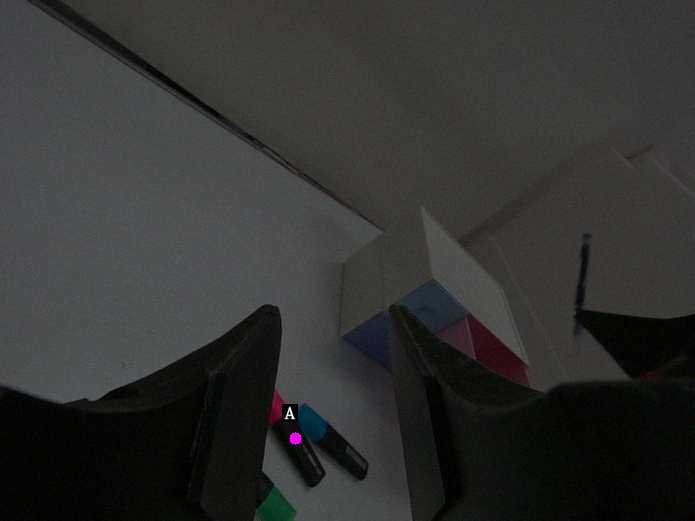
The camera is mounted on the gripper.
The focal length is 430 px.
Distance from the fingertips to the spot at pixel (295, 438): 0.30 meters.
